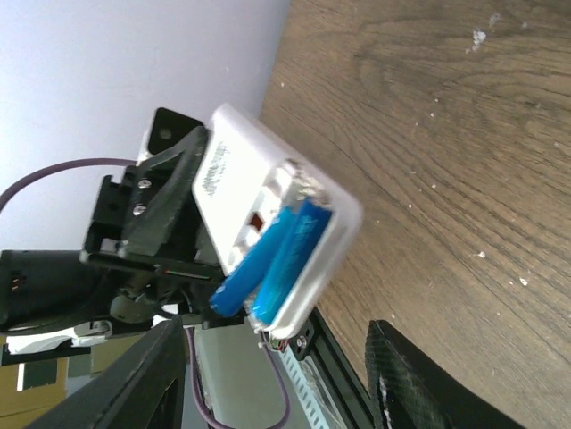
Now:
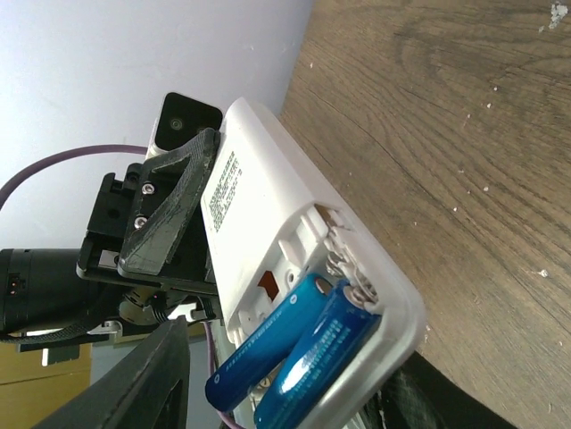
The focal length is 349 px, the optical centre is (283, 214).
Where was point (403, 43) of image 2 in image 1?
[361, 63]
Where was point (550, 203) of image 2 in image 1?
[483, 194]
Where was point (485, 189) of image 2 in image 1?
[433, 186]
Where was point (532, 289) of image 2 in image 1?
[474, 269]
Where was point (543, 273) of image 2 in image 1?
[482, 254]
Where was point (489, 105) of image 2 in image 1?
[432, 114]
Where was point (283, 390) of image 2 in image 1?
moved
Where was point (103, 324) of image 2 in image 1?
[91, 325]
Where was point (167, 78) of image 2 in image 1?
[147, 98]
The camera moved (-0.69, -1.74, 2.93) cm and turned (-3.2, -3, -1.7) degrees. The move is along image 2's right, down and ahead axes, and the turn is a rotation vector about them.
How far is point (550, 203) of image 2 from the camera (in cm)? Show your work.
Same point in image 1: (483, 194)
Lens distortion: small
Corrected for the turn = (483, 194) rotated by (3.2, 3, 1.7) degrees = (510, 180)
Parallax in x = 510 − 550 = -40 px
Pixels from centre = 510 − 283 = 227 px
Depth = (focal length × move right − pixels from centre × move ahead) ÷ parallax = (349 × (-0.69) − 227 × 2.93) ÷ (-40) = (-240.81 − 665.11) ÷ (-40) = -905.92 ÷ (-40) = 22.6 cm
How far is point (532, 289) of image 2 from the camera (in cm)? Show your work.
Same point in image 1: (474, 269)
Lens distortion: small
Corrected for the turn = (474, 269) rotated by (3.2, 3, 1.7) degrees = (495, 257)
Parallax in x = 495 − 532 = -37 px
Pixels from centre = 495 − 283 = 212 px
Depth = (focal length × move right − pixels from centre × move ahead) ÷ parallax = (349 × (-0.69) − 212 × 2.93) ÷ (-37) = (-240.81 − 621.16) ÷ (-37) = -861.97 ÷ (-37) = 23.3 cm
